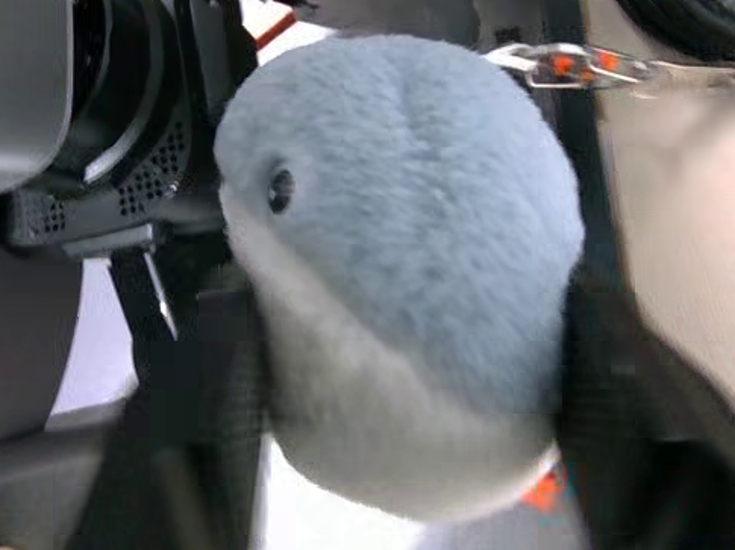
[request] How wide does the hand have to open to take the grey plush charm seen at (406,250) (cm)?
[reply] 4.7 cm
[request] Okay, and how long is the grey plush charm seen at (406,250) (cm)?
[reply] 7.1 cm
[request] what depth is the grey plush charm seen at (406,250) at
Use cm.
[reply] 7.1 cm
